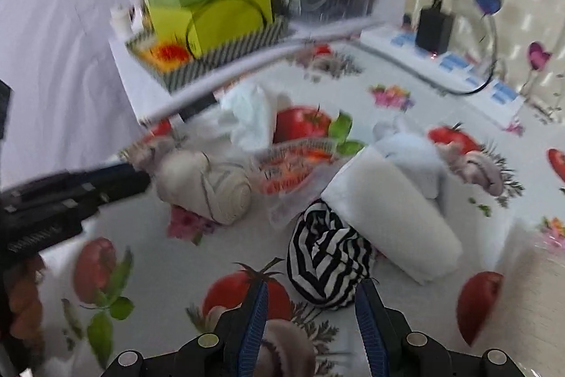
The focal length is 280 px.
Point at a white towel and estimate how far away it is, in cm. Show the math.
Position in the image: (369, 193)
Edge pixels: (374, 246), (420, 192)
Size in pixels = sqrt((420 - 374)**2 + (246 - 192)**2) = 71 px
Actual size ~ 4.7 cm
Distance from the camera = focal length * actual size / size in pixels = 280 * 4.7 / 71 = 18.5 cm
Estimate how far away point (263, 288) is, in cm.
10.9
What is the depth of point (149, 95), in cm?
34.0
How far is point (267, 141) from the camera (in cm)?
23.0
